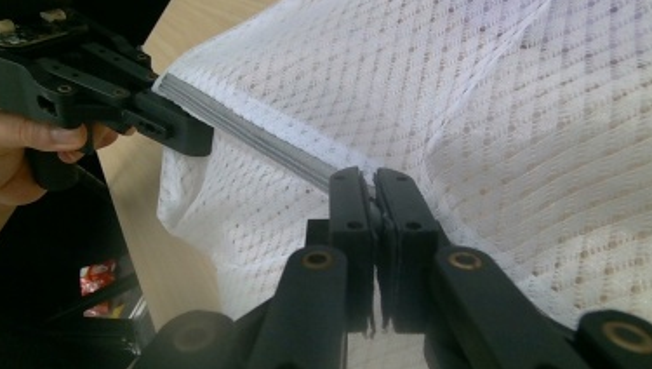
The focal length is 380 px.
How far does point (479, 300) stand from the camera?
2.23 inches

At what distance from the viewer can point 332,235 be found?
0.075 m

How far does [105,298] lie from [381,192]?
1.612 meters

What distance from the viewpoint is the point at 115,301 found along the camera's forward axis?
1601 mm

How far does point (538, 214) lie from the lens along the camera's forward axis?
0.401 feet

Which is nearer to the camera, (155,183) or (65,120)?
(65,120)

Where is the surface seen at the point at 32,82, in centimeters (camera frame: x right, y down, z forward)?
(-12.5, -4.3, 16.2)

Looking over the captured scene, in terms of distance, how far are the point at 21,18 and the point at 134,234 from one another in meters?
0.183

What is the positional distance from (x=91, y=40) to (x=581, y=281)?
9.45 inches

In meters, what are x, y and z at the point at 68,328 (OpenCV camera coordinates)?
(-0.919, 0.513, 1.374)

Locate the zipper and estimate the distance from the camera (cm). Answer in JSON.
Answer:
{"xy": [254, 134], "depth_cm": 15.5}

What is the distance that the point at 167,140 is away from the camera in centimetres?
18.3

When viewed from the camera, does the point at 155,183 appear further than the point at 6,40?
Yes

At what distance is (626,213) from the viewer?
0.359 ft

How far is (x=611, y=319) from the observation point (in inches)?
2.14

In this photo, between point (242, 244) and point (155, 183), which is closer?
point (242, 244)

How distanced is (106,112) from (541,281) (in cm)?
18.8

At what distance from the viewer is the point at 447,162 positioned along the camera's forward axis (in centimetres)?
13.7
